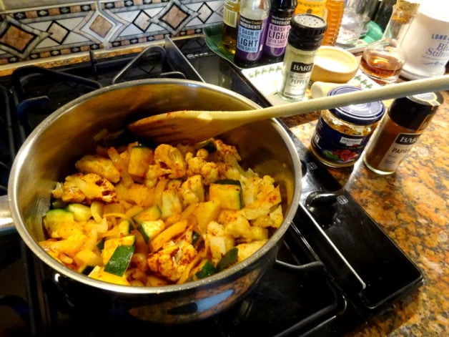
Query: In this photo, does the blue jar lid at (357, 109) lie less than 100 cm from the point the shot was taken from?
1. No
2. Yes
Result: 2
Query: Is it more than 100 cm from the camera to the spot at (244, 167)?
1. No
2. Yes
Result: 1
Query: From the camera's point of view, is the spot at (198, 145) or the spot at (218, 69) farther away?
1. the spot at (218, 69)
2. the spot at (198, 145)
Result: 1
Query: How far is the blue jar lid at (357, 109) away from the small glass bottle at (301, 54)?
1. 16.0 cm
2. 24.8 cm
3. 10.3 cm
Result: 3
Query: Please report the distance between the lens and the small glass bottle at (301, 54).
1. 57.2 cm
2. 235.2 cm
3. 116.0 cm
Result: 1
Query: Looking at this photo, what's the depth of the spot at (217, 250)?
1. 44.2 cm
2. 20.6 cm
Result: 1
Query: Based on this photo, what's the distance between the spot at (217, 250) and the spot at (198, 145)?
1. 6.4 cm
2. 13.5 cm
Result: 2
